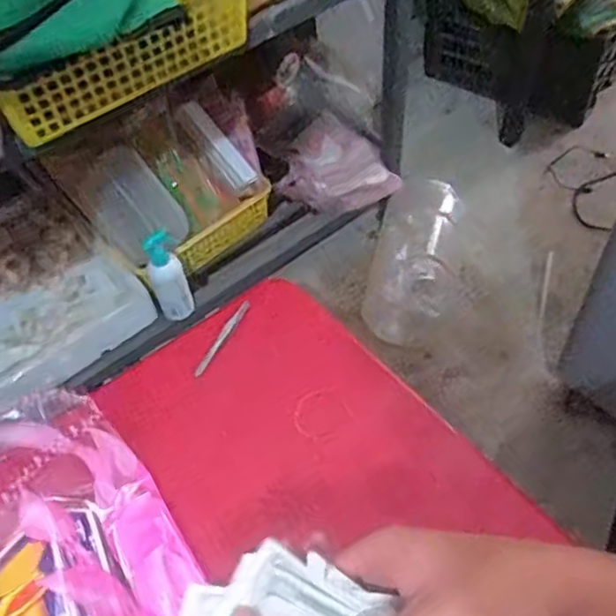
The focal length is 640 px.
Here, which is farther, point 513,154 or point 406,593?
point 513,154

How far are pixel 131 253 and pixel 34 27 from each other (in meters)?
0.540

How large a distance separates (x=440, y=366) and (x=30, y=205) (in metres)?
0.778

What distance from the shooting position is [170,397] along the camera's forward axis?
21.87 inches

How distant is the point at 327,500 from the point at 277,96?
2.687 ft

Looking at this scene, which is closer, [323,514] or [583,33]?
[323,514]

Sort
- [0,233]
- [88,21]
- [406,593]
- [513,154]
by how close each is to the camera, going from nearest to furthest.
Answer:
[406,593] < [88,21] < [0,233] < [513,154]

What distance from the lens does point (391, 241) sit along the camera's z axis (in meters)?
1.294

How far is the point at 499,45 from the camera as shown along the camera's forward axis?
141.0cm

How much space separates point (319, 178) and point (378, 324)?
295mm

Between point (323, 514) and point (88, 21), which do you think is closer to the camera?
point (323, 514)

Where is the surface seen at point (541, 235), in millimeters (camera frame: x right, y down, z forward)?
(470, -147, 1299)

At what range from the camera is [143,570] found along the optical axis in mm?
453

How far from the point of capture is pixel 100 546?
449 mm

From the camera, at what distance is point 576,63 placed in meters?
1.336

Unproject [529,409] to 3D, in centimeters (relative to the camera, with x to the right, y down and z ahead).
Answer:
(37.3, 17.0, 108.4)

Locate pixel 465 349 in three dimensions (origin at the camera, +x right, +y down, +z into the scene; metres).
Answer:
(0.275, 0.073, 1.126)

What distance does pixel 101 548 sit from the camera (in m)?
0.449

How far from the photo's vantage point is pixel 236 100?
1.122 metres

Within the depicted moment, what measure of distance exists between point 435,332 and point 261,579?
2.725 ft

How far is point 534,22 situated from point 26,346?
1131 millimetres

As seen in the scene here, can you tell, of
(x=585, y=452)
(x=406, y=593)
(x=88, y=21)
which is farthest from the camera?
(x=585, y=452)

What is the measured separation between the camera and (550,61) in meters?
1.333
